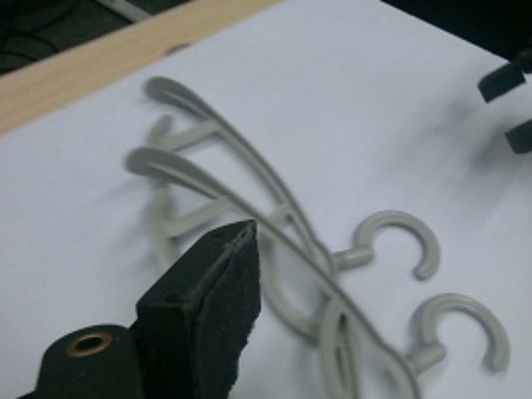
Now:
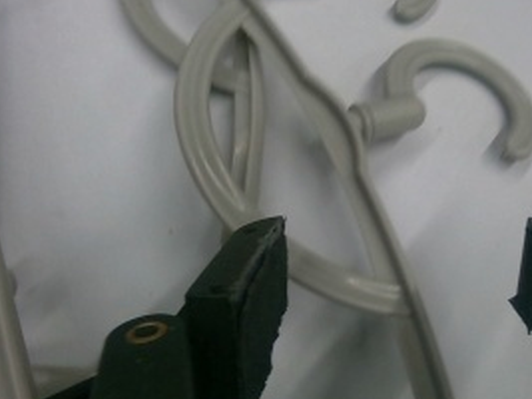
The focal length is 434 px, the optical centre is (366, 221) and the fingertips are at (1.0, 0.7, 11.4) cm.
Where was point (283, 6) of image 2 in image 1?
[351, 280]
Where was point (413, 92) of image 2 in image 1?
[437, 337]
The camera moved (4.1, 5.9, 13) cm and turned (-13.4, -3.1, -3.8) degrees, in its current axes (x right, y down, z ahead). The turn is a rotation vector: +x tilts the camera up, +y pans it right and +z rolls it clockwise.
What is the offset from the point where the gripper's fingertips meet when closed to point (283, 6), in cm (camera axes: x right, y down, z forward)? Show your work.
Same point in image 1: (351, 280)
Lens distortion: small
With the camera's turn undone = (351, 280) rotated by (13.4, 3.1, 3.8) degrees = (374, 178)
Shift in y = 178 - 6 = 172 px
Pixels from centre = 178 - 221 = -43 px
Depth = (focal length * move down - pixels from centre * move ahead) / shift = (434 * 5.9 - (-43) * 13) / 172 = (2560.6 - (-559)) / 172 = 3119.6 / 172 = 18.1 cm
Right of the camera = (x - centre x) * depth / focal length = (283 - 366) * 18.1 / 434 = -3.5 cm
Down from the camera = (y - centre y) * depth / focal length = (6 - 221) * 18.1 / 434 = -9.0 cm
From the fingertips = (right, down, depth) - fingertips = (-3.5, -9.0, 18.1) - (1.0, 0.7, 11.4) = (-4.5, -9.7, 6.7) cm
Between the fingers? no
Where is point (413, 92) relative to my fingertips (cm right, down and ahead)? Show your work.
Same point in image 1: (437, 337)
Lens distortion: small
With the camera's turn undone = (437, 337) rotated by (13.4, 3.1, 3.8) degrees = (454, 239)
Shift in y = 239 - 92 = 147 px
Pixels from centre = 239 - 221 = 18 px
Depth = (focal length * move down - pixels from centre * move ahead) / shift = (434 * 5.9 - 18 * 13) / 147 = (2560.6 - 234) / 147 = 2326.6 / 147 = 15.8 cm
Right of the camera = (x - centre x) * depth / focal length = (413 - 366) * 15.8 / 434 = 1.7 cm
Down from the camera = (y - centre y) * depth / focal length = (92 - 221) * 15.8 / 434 = -4.7 cm
From the fingertips = (right, down, depth) - fingertips = (1.7, -4.7, 15.8) - (1.0, 0.7, 11.4) = (0.7, -5.4, 4.4) cm
Between the fingers? no
